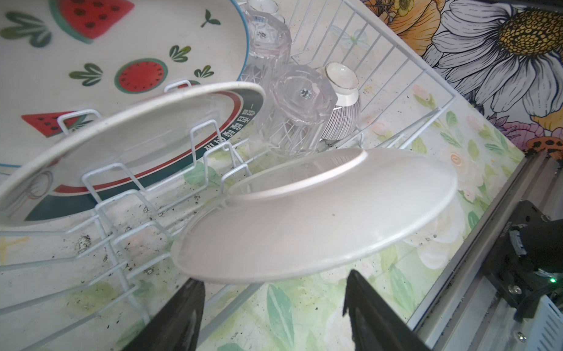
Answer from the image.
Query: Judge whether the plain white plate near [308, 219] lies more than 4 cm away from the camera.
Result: yep
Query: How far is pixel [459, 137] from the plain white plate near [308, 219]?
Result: It's about 50 cm.
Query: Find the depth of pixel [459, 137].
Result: Looks like 42 cm.
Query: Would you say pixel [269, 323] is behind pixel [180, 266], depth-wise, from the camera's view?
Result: yep
